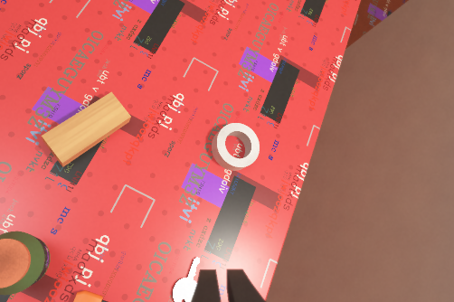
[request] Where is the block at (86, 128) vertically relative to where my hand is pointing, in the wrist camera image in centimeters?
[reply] 4.1 centimetres up
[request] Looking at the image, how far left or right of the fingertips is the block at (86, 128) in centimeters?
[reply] 12.1 centimetres left
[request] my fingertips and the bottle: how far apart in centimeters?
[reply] 16.9 centimetres
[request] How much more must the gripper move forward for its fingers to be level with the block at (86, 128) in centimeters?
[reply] 24.4 centimetres
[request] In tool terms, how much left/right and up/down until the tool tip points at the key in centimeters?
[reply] 2.0 centimetres left / 11.5 centimetres down
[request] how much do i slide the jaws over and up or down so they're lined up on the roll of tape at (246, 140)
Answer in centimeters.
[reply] 4.8 centimetres right / 2.3 centimetres up
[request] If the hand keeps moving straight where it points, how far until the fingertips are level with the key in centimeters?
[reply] 22.9 centimetres
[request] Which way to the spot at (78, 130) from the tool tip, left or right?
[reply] left
